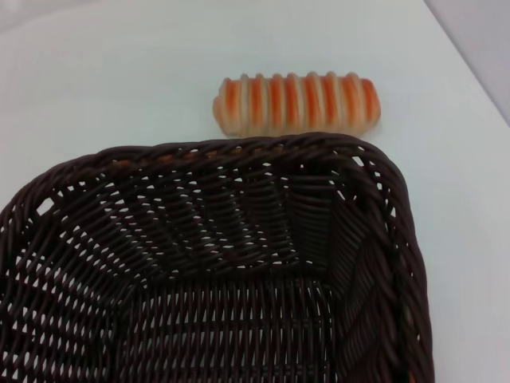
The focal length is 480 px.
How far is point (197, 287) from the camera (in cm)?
33.6
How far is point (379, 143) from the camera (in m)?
0.436
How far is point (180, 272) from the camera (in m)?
0.340
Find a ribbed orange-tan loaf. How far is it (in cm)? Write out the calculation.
Location: (276, 105)
Opposite edges: (213, 105), (378, 103)
Span in the image = √((378 - 213)² + (105 - 103)²) = 165 px
Actual span ≈ 14.2 cm
Distance from the camera = focal length × actual span / span in the image = 480 × 14.2 / 165 = 41.3 cm
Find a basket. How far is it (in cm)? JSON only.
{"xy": [253, 259], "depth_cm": 33.6}
